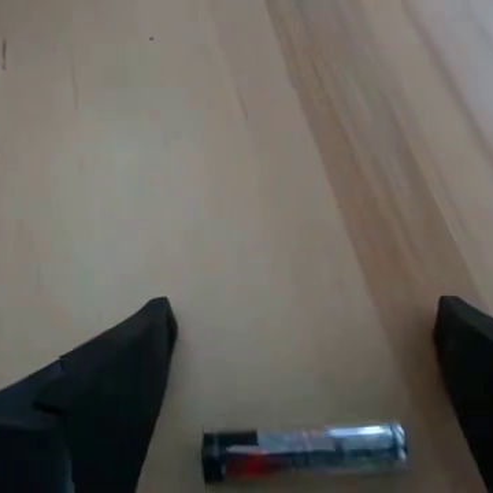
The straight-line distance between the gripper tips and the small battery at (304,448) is 35 mm.
